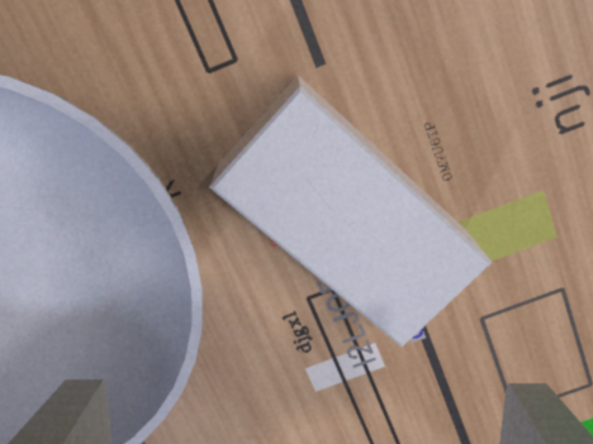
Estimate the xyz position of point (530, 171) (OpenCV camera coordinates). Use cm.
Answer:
(7.8, -1.7, 21.7)

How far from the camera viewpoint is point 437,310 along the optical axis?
0.199 meters

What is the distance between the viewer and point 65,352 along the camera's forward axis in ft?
0.746

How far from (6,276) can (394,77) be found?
145 mm

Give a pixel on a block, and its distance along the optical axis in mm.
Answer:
(347, 213), 188 mm

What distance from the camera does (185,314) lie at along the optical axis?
196 mm

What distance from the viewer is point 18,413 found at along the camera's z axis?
0.722 ft

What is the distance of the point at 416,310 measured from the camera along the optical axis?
0.198 meters

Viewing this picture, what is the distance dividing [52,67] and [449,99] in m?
0.126

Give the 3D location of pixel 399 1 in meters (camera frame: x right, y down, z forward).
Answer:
(0.032, -0.068, 0.198)

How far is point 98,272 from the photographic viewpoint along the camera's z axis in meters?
0.221

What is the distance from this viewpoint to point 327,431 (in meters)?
0.248

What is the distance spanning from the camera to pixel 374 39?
202 mm

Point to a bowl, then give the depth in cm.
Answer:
(28, 271), 22.0 cm
